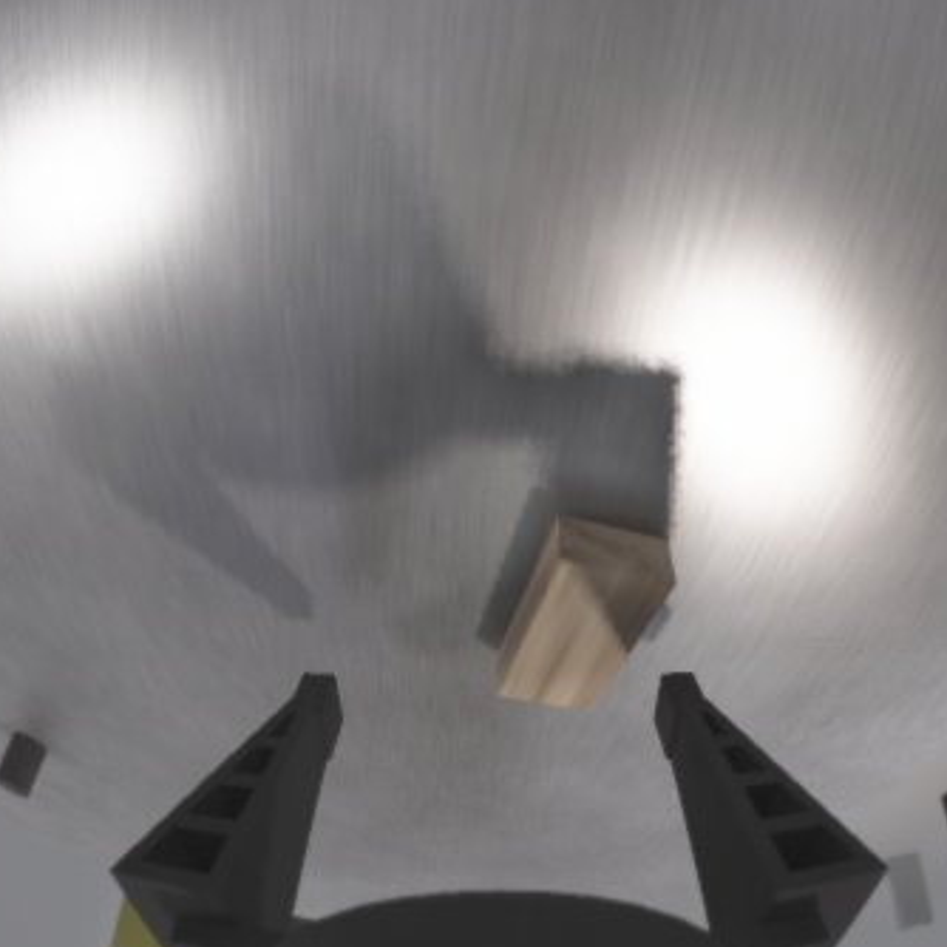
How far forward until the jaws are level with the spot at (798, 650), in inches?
It's 0.6 inches.

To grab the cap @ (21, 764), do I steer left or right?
I'm going with left.

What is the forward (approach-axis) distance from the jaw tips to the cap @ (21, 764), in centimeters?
The cap @ (21, 764): 6.0 centimeters.

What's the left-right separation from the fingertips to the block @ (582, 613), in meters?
0.019 meters right.

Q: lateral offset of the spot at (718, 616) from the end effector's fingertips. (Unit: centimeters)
5.8 centimeters right, approximately.

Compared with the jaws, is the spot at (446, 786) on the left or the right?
The spot at (446, 786)? left.

